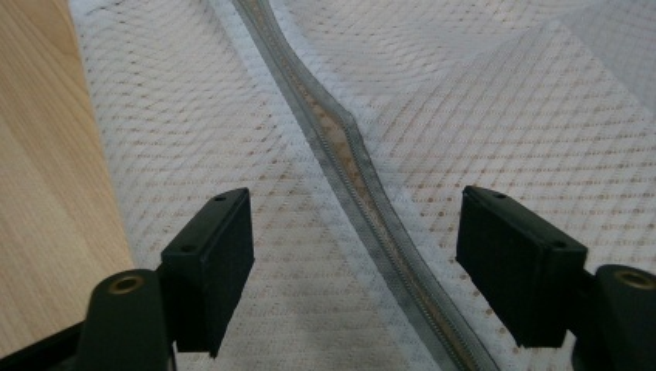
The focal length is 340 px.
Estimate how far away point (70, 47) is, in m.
0.163
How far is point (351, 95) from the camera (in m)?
0.153
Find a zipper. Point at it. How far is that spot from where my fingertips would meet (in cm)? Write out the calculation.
Where the fingertips would meet: at (354, 205), depth ~ 11.2 cm
Zipper: at (351, 164), depth ~ 14.0 cm
Ahead = object depth - fingertip depth = 14.0 - 11.2 = 2.8 cm
Right of the fingertips ~ 0.1 cm
Down from the fingertips ~ -1.5 cm
Straight-line distance = sqrt(ahead**2 + right**2 + down**2) = sqrt(2.8**2 + 0.1**2 + (-1.5)**2) = 3.2 cm
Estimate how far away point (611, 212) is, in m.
0.140
